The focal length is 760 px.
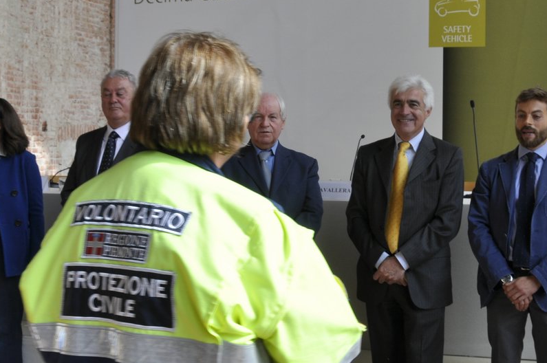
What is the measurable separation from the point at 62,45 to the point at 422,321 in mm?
8122

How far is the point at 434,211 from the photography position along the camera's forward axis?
354 centimetres

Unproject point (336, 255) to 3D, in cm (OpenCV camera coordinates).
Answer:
(36, 42, 427)

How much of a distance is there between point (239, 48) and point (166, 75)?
0.22 metres

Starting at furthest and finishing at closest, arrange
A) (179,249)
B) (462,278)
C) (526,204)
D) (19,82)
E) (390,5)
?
1. (19,82)
2. (390,5)
3. (462,278)
4. (526,204)
5. (179,249)

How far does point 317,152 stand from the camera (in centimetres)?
595

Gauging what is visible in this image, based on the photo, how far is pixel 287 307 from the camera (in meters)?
1.36

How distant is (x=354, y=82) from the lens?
19.0 ft

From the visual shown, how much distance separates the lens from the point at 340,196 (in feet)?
17.5

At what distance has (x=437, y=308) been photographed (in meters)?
3.52

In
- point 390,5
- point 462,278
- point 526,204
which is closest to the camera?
point 526,204

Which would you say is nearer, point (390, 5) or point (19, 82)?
point (390, 5)

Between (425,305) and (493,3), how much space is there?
2950mm

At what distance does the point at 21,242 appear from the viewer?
180 inches

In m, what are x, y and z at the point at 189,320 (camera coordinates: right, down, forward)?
(-0.15, 0.24, 1.35)

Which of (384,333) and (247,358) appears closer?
(247,358)

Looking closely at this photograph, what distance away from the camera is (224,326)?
1.33 meters

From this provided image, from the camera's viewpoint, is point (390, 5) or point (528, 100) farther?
point (390, 5)

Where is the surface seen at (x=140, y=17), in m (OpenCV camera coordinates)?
(-1.10, -1.37, 6.49)

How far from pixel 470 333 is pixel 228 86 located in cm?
298

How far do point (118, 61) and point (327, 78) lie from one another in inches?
71.7

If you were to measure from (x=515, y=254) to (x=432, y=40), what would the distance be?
8.57ft

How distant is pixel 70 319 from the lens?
1.47m
